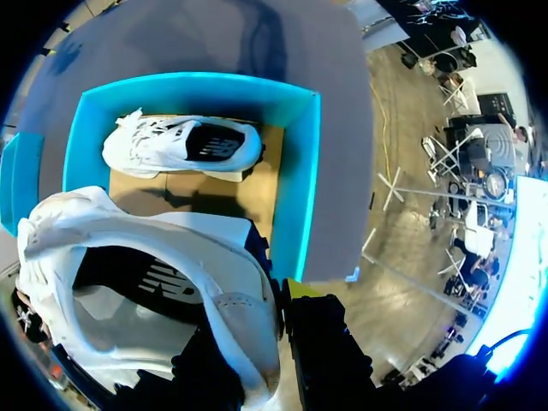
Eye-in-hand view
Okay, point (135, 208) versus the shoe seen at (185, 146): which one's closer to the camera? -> shoe seen at (185, 146)
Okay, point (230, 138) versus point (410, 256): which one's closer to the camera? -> point (230, 138)
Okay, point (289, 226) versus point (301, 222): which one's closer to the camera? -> point (301, 222)
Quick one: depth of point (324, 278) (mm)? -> 399
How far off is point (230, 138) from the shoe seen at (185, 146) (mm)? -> 95
